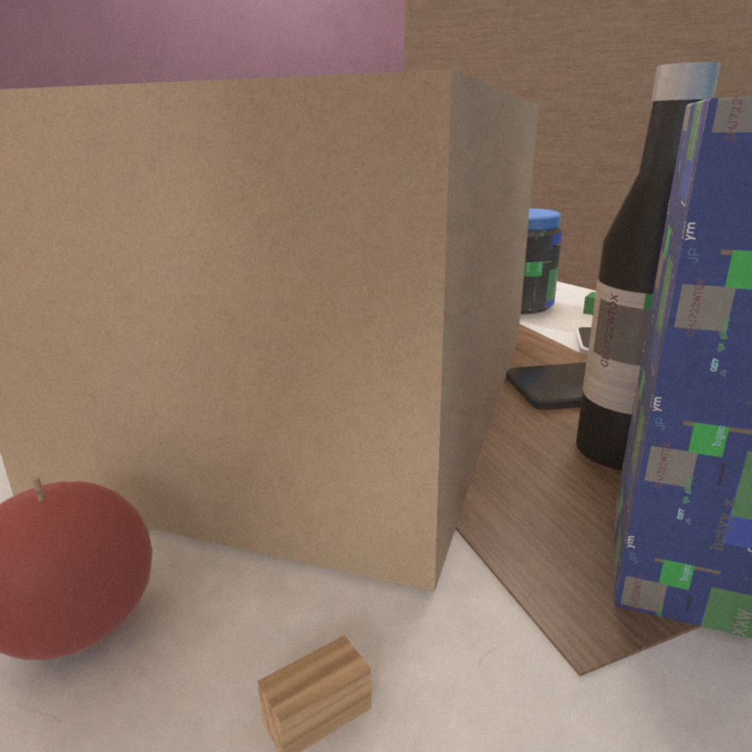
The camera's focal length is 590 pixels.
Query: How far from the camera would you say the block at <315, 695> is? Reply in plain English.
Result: Close to 206 mm.
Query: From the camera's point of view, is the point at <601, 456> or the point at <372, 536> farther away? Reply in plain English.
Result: The farther one is the point at <601, 456>.
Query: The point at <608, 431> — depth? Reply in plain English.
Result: It's roughly 369 mm from the lens.
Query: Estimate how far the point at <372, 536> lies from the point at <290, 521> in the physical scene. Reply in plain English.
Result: Somewhere around 43 mm.
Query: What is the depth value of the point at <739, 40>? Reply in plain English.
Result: 3106 mm from the camera.
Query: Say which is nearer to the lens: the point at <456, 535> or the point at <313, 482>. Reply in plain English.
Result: The point at <313, 482> is the nearer one.
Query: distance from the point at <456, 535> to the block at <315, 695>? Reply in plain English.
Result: The distance is about 132 mm.
